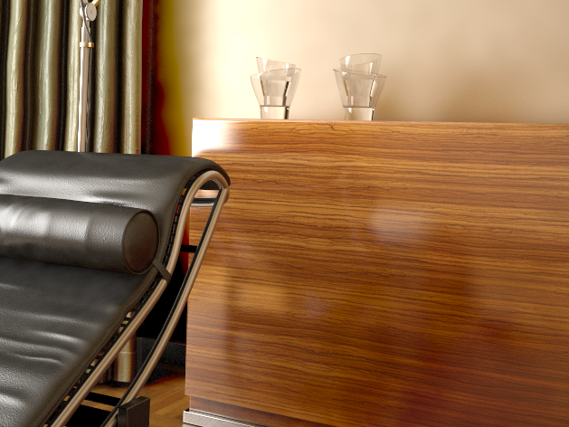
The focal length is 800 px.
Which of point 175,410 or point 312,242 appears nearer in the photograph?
point 312,242

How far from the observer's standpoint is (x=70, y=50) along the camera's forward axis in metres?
2.60

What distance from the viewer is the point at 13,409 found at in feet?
4.51

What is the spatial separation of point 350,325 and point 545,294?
50 cm

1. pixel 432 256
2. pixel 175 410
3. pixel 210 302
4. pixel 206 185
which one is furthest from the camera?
pixel 175 410

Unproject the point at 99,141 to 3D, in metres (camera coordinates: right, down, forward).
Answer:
(-0.62, -0.24, 2.64)

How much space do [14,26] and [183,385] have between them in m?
1.33

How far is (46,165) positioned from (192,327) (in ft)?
2.43

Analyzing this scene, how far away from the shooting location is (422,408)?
2113 millimetres

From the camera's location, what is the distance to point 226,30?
109 inches

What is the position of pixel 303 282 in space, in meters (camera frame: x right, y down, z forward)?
(0.05, 0.19, 2.22)

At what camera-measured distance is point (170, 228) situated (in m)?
1.67

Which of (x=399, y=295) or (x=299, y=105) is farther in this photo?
(x=299, y=105)

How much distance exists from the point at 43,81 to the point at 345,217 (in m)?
1.14

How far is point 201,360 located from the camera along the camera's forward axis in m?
2.38

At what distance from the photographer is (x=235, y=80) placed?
2.76 m

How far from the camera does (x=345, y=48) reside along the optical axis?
8.47 ft

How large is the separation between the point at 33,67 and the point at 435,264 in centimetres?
148

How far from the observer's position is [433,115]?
2.48m

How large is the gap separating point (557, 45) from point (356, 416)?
1.18 meters

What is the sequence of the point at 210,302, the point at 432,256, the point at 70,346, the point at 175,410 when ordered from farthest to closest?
the point at 175,410
the point at 210,302
the point at 432,256
the point at 70,346

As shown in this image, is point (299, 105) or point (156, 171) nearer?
point (156, 171)

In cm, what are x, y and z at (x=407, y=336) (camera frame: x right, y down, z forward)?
(31, 31, 211)
